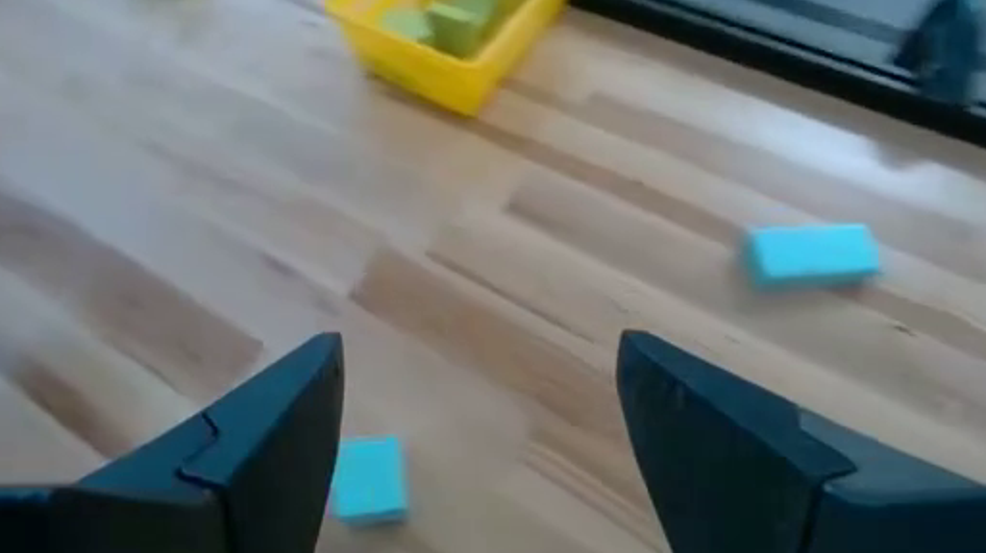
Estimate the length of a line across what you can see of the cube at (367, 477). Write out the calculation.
True span ≈ 3.5 cm
Endpoints: (363, 438), (372, 522)
Span in the image = sqrt((372 - 363)^2 + (522 - 438)^2) = 84 px
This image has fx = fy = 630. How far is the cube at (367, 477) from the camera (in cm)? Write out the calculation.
Depth = focal length * true span / span in the image = 630 * 3.5 / 84 = 26.2 cm
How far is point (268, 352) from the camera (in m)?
0.33
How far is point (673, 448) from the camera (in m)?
0.09
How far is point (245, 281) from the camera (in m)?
0.35
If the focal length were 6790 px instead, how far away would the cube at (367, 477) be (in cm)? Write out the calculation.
Depth = focal length * true span / span in the image = 6790 * 3.5 / 84 = 282.9 cm
